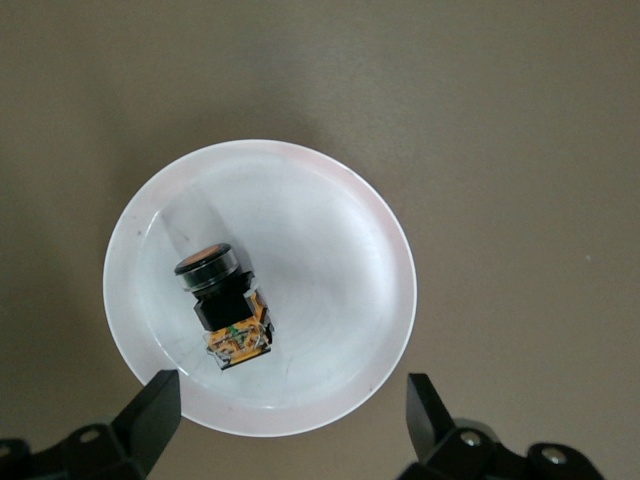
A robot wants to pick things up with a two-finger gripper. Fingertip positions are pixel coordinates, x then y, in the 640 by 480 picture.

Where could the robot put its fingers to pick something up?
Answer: [[188, 311], [276, 283]]

